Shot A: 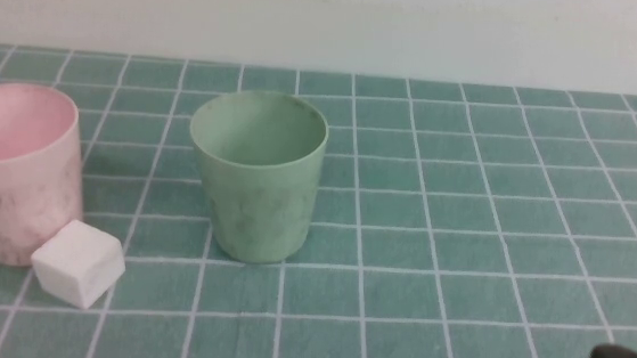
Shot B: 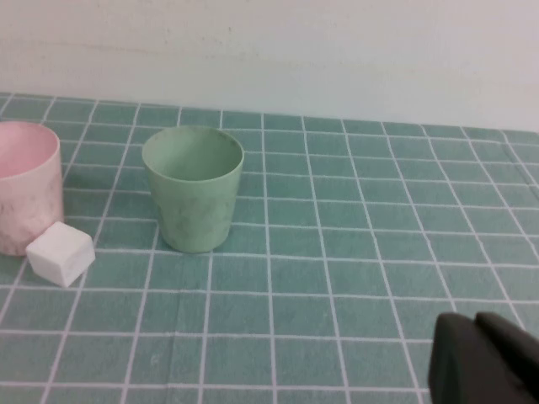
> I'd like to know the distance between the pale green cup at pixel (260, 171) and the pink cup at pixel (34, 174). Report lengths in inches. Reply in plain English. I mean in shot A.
My estimate is 4.7 inches.
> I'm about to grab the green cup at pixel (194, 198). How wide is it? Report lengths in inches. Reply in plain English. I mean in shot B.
It's about 2.6 inches across.
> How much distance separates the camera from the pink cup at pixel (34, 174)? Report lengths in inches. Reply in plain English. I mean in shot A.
Around 14.5 inches.
